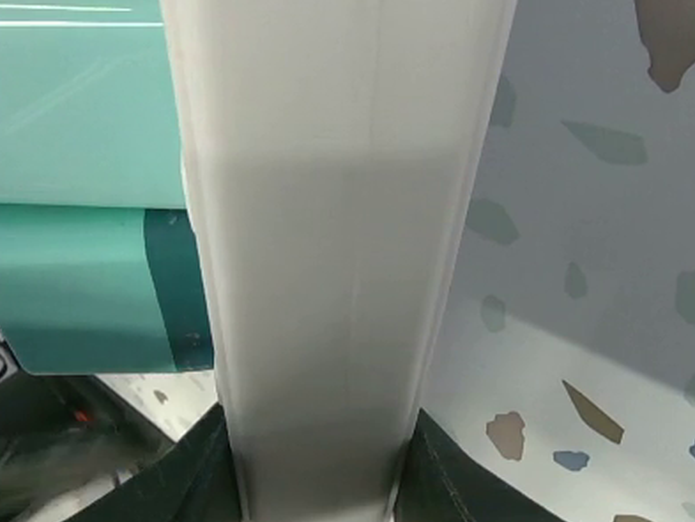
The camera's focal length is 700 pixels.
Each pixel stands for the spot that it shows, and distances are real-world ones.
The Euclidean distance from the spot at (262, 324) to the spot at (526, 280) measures 8cm.
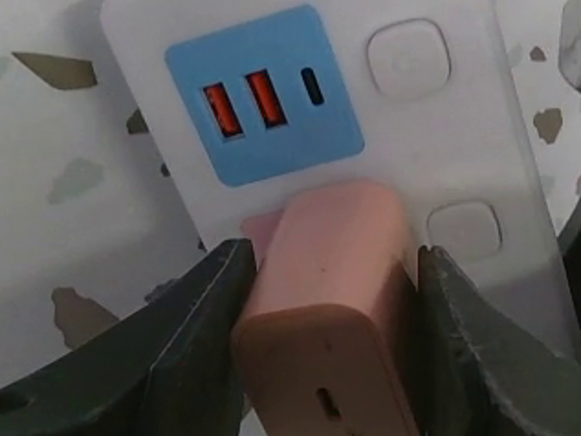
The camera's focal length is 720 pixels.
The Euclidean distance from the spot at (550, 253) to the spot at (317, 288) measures 7cm.
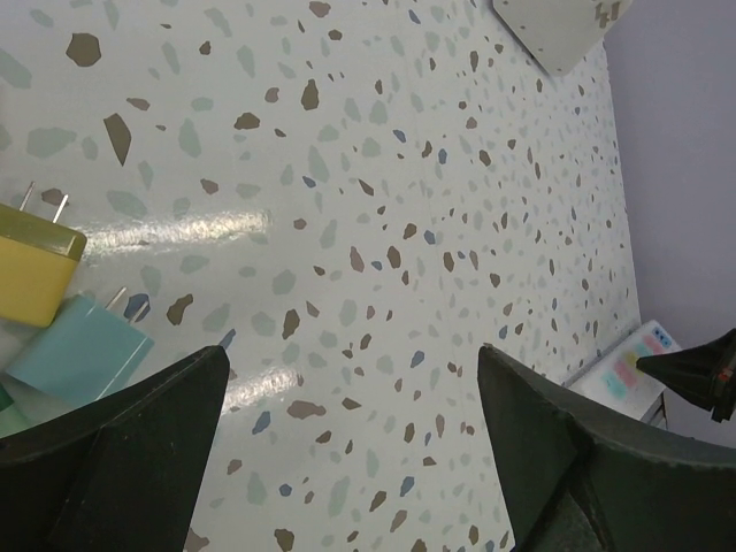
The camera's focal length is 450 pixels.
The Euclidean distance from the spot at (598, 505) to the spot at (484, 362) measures 7cm.
